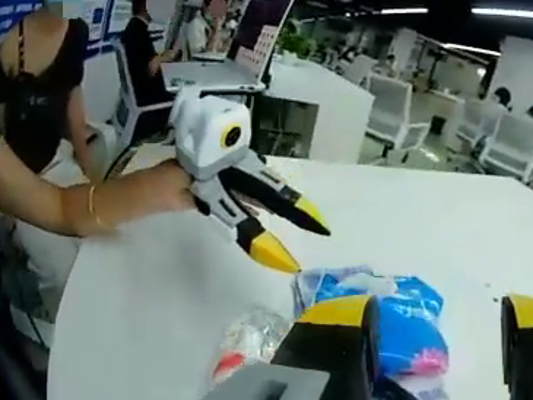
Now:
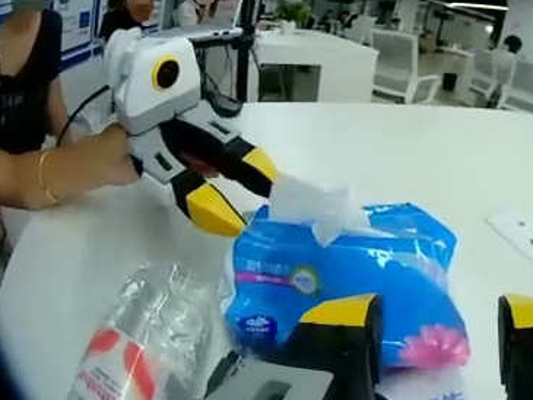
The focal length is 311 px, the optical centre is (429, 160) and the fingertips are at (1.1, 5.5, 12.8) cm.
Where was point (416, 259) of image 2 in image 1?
[421, 312]
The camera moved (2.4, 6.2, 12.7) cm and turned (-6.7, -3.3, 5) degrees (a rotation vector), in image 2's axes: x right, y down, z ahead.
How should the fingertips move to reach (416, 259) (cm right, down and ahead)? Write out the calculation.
Same point in image 1: (421, 312)
Lens distortion: significant, but it mostly cancels in the depth
Without the rotation = (421, 312) rotated by (6.7, 3.3, -5) degrees = (450, 269)
Shift in x = 450 - 416 = 34 px
Pixels from centre = 450 - 429 = 21 px
Depth = (focal length · move right - pixels from centre · move ahead) / shift = (311 · 2.4 - 21 · 12.7) / 34 = (746.4 - 266.7) / 34 = 479.7 / 34 = 14.1 cm
Right of the camera ≈ -0.6 cm
Down from the camera ≈ 4.7 cm
From the fingertips = (right, down, depth) - fingertips = (-0.6, 4.7, 14.1) - (1.1, 5.5, 12.8) = (-1.7, -0.8, 1.3) cm
Between the fingers? maybe
